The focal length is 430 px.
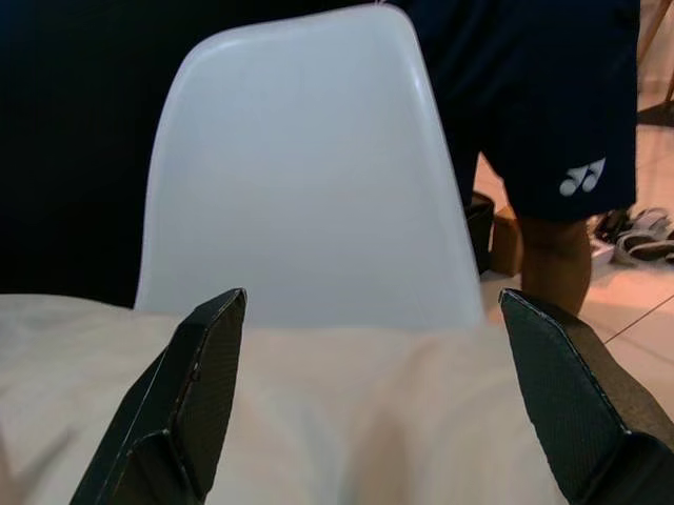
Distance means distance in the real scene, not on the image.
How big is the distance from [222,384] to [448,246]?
29.1 cm

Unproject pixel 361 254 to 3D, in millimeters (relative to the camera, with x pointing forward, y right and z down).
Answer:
(388, 22, 5)

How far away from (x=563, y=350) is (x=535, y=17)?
1.546 ft

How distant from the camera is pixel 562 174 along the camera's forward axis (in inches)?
19.86

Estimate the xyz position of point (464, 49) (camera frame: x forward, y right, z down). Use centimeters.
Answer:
(48.3, 14.5, -22.6)

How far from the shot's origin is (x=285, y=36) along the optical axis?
0.427 m

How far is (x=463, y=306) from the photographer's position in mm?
347

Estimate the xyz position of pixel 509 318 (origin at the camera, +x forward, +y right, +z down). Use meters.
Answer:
(0.108, 0.043, 0.018)

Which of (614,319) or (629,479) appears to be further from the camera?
(614,319)

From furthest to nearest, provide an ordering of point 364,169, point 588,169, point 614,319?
1. point 614,319
2. point 588,169
3. point 364,169

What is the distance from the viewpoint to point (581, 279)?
63.3 centimetres

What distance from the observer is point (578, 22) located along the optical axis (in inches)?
16.92

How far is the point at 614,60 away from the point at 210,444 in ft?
1.741

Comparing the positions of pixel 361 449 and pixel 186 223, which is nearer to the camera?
pixel 361 449

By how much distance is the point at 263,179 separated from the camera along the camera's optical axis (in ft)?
1.422

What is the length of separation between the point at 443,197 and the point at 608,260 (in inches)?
40.64

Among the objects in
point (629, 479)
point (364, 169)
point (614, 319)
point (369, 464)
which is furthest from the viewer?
point (614, 319)

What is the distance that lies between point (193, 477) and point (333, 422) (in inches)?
6.32

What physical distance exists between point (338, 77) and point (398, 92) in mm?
64

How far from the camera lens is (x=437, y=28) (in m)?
0.487

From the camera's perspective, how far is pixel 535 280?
2.192 ft

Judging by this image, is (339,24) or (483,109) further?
(483,109)

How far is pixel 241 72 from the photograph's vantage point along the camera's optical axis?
0.444 meters
